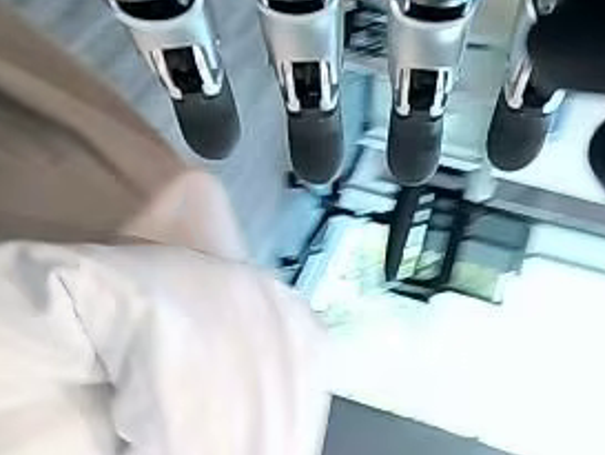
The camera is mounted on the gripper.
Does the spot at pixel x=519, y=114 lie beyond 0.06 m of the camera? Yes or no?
yes
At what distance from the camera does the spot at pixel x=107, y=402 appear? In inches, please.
It's about 14.3 in away.
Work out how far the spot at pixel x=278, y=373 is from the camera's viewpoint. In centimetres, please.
Maybe 47.2 cm.
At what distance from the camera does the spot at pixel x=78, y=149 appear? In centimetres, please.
It's about 46.3 cm away.
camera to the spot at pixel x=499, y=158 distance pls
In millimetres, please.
165 mm or so.
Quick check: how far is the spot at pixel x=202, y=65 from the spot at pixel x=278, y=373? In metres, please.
About 0.344 m, straight-line.
